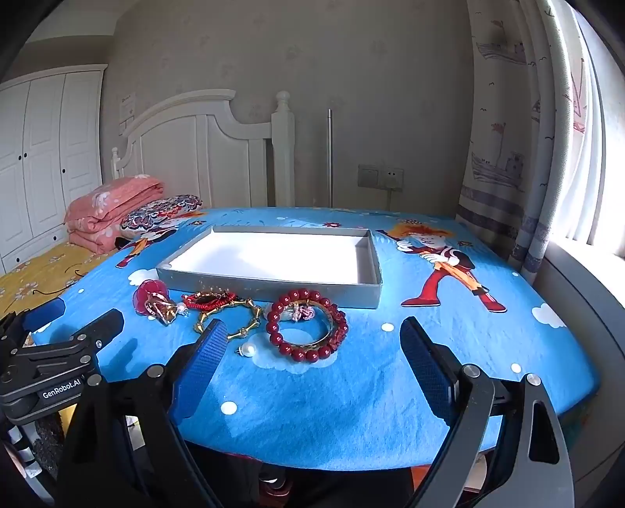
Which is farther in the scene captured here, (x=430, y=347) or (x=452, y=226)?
(x=452, y=226)

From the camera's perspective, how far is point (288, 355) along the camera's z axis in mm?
202

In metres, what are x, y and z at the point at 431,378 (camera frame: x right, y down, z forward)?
(0.044, 0.045, 0.074)

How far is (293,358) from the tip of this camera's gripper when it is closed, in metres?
0.079

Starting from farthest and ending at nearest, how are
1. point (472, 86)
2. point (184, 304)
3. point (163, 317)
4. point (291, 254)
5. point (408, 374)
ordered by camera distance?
point (472, 86) > point (291, 254) > point (184, 304) > point (163, 317) > point (408, 374)

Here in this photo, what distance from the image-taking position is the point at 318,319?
9.78 inches

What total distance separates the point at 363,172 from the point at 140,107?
5.155 feet

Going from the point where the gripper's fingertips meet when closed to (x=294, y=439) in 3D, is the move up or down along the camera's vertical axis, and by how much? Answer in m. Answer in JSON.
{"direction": "down", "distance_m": 0.086}

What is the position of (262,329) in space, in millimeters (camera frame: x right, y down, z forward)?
(-53, 72, 233)

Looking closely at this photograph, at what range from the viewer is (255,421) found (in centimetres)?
14.1

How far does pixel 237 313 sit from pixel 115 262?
1.136 ft

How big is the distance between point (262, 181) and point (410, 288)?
0.853 m

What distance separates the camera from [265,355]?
0.203m

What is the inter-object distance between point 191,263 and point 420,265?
364 mm

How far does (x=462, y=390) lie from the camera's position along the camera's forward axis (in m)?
0.060

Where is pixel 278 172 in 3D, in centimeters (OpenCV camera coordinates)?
(-14.5, -34.7, 92.4)

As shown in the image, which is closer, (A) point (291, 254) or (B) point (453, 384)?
(B) point (453, 384)

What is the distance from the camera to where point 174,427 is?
0.152 ft

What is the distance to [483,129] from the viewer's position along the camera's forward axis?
460mm

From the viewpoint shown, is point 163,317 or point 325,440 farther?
point 163,317

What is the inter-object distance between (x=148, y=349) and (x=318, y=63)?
3.471ft

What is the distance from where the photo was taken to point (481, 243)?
44.2 centimetres

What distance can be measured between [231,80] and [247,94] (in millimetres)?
141

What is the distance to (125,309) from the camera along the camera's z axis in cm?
24.5

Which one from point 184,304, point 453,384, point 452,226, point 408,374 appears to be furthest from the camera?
point 452,226

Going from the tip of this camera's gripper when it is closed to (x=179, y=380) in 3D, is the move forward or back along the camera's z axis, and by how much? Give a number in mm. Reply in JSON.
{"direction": "back", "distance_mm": 65}

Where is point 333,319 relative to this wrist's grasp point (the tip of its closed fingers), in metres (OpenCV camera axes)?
(0.018, 0.024, 0.106)
